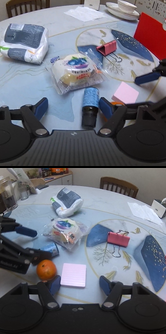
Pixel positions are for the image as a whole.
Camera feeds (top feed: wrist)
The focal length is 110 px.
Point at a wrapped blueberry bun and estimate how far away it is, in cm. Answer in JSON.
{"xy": [76, 71], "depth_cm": 16.5}
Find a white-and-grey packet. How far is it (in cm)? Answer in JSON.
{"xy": [24, 43], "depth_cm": 22.4}
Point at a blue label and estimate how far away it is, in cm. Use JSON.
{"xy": [90, 104], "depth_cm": 14.8}
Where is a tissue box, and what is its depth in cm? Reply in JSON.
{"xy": [91, 2], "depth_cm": 49.9}
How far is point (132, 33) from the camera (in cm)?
38.3
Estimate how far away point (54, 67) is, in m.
0.175
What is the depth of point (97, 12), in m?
0.498
